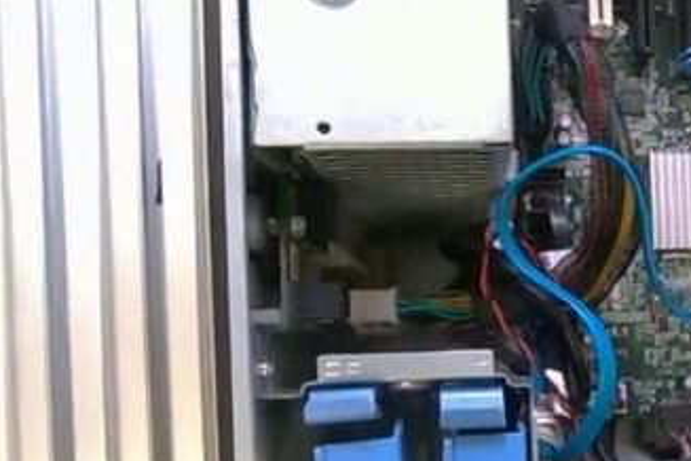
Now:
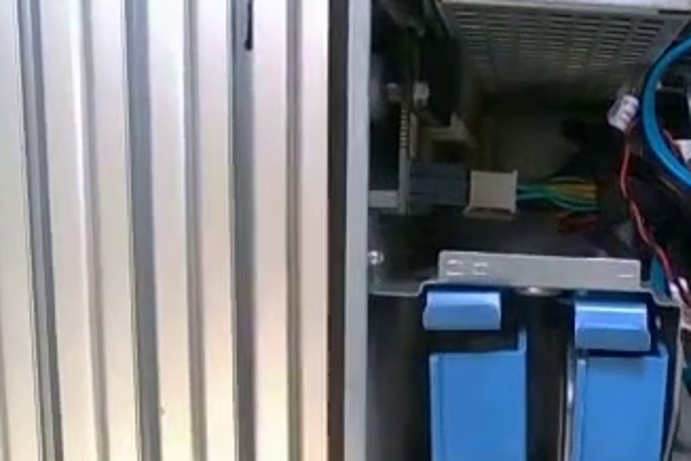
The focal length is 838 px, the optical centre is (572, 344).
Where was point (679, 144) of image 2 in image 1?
[545, 255]
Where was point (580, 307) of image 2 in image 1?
[444, 394]
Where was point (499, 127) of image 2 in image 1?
[392, 255]
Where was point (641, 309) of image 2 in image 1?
[498, 392]
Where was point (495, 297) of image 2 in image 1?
[370, 391]
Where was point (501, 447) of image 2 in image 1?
out of view
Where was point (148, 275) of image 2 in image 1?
[67, 418]
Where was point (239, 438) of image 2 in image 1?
out of view
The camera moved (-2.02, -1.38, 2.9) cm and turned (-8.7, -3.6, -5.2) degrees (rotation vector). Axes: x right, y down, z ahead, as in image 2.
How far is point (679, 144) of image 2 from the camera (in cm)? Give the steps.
Match in image 1: (545, 255)
Lens distortion: small
With the camera's turn undone = (545, 255) rotated by (8.7, 3.6, 5.2) degrees = (612, 124)
Disparity in x = 612 - 679 = -67 px
Pixels from centre = 612 - 572 = 40 px
Depth = (focal length * move right - pixels from centre * move ahead) / disparity = (838 * (-2.02) - 40 * 2.9) / (-67) = (-1692.76 - 116) / (-67) = -1808.76 / (-67) = 27.0 cm
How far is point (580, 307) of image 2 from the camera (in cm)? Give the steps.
Match in image 1: (444, 394)
Lens distortion: small
With the camera's turn undone = (444, 394) rotated by (8.7, 3.6, 5.2) degrees = (499, 257)
Disparity in x = 499 - 580 = -81 px
Pixels from centre = 499 - 572 = -73 px
Depth = (focal length * move right - pixels from centre * move ahead) / disparity = (838 * (-2.02) - (-73) * 2.9) / (-81) = (-1692.76 - (-211.7)) / (-81) = -1481.06 / (-81) = 18.3 cm
